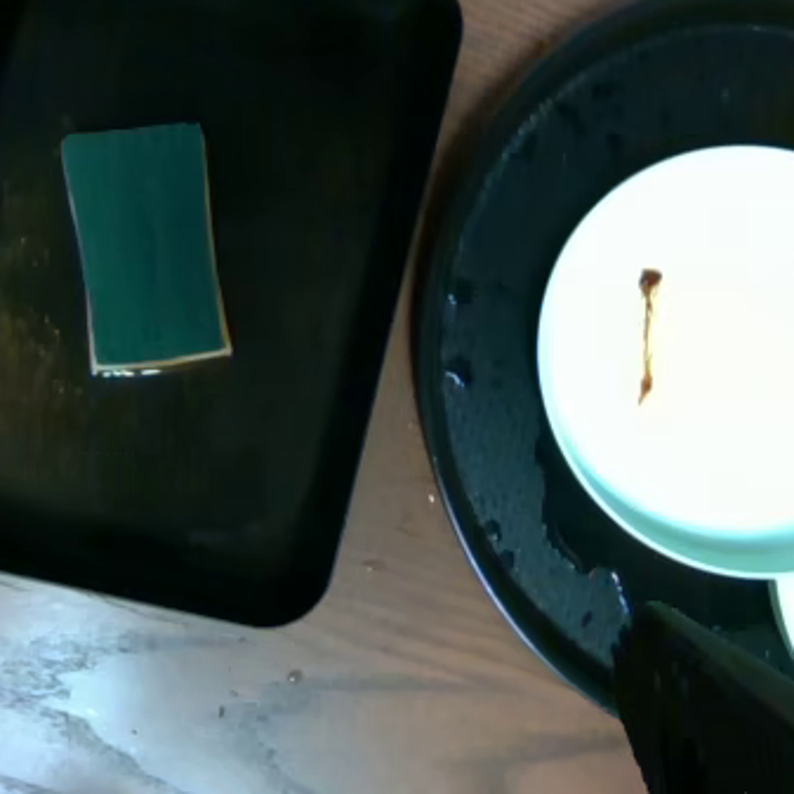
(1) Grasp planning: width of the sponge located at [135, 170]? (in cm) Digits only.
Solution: 4.9
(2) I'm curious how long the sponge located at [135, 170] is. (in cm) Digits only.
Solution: 9.2
